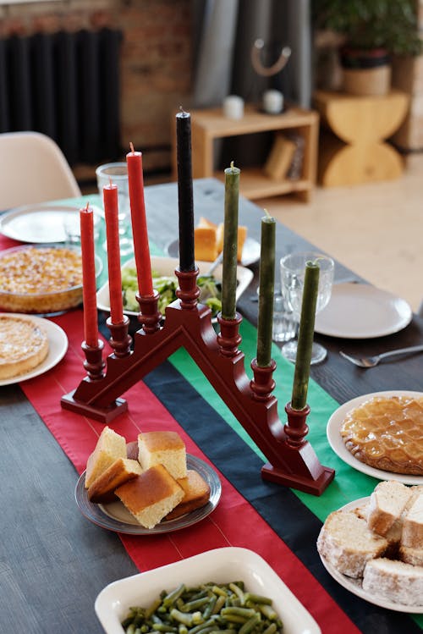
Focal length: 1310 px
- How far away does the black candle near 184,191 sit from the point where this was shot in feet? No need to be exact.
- around 6 ft
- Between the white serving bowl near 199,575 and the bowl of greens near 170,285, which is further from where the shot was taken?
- the bowl of greens
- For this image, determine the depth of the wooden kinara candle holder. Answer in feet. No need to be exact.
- around 6 ft
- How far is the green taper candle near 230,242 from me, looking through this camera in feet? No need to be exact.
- around 6 ft
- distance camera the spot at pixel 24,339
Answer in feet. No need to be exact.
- around 7 ft
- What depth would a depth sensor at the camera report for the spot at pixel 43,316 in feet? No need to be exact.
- around 7 ft
